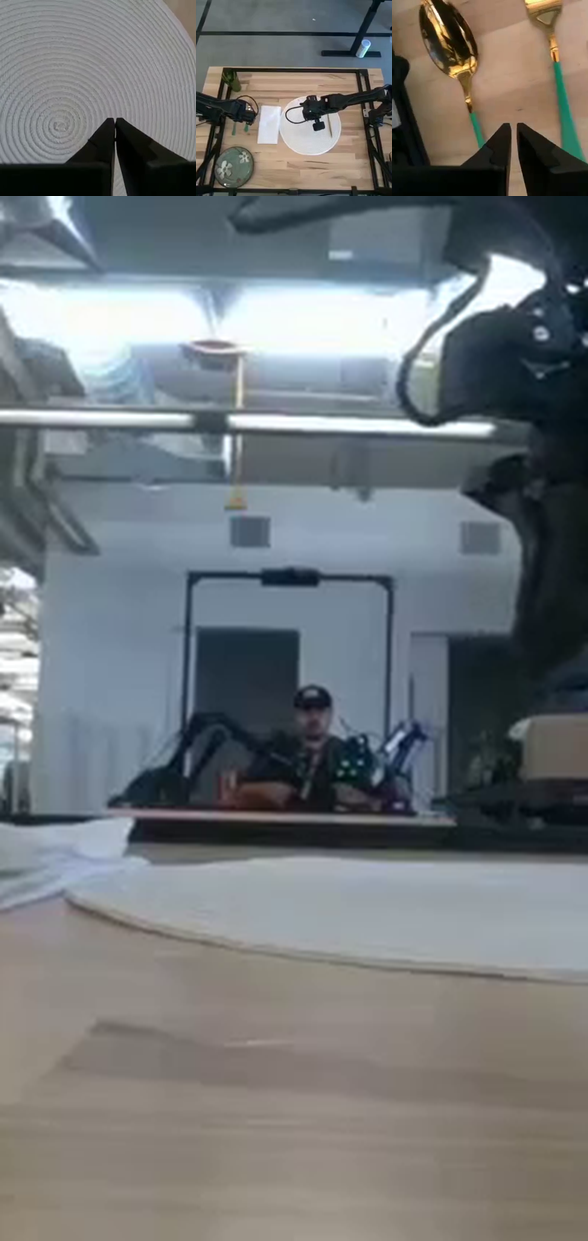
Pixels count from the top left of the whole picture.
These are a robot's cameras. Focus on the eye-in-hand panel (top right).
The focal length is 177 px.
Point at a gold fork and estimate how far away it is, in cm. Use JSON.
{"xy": [551, 38], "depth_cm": 14.1}
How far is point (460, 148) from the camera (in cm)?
18.1
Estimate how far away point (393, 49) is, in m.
0.176
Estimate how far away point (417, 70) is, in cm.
17.6
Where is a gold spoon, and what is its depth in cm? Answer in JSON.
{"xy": [450, 50], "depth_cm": 15.0}
